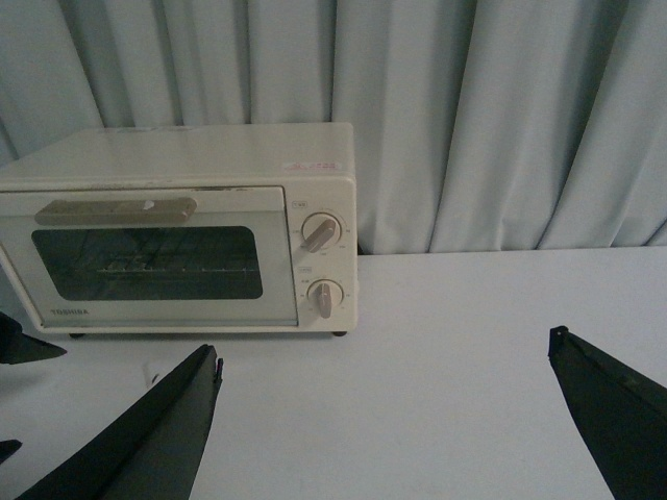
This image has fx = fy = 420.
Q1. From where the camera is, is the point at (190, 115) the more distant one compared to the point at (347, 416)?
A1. Yes.

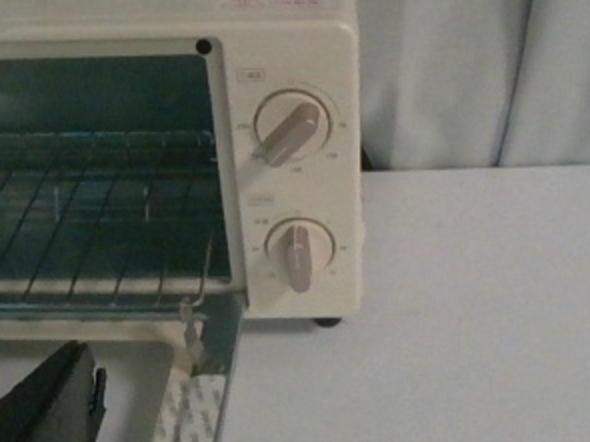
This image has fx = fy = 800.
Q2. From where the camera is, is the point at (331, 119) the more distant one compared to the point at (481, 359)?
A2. No.

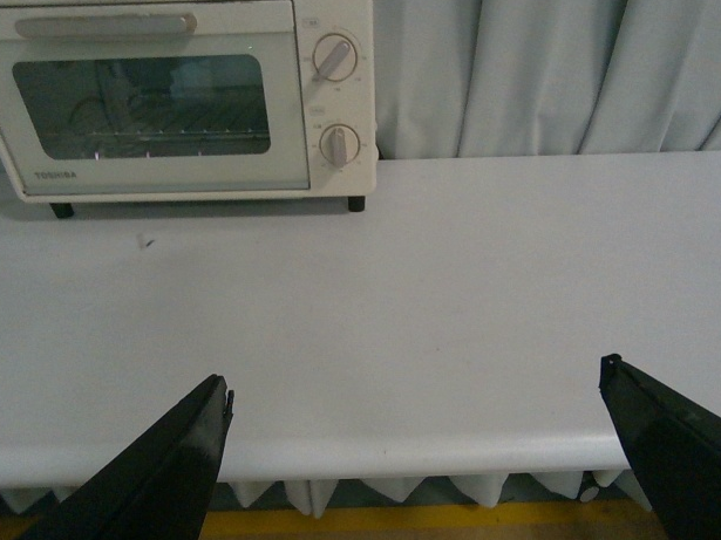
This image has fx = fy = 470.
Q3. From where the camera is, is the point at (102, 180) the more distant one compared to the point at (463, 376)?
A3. Yes.

